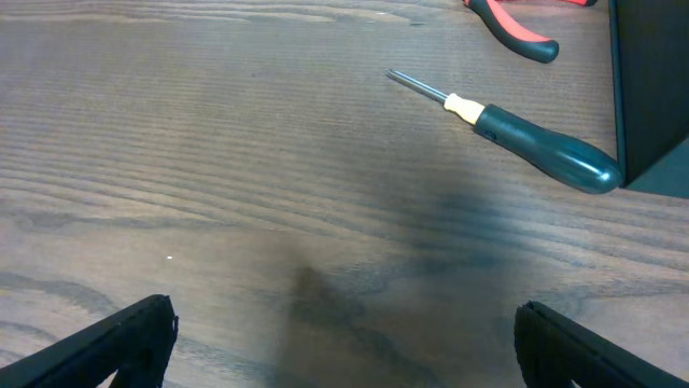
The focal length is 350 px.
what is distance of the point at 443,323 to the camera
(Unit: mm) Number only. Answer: 165
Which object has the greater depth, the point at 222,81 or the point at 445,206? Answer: point at 222,81
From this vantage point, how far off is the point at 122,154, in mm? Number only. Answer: 243
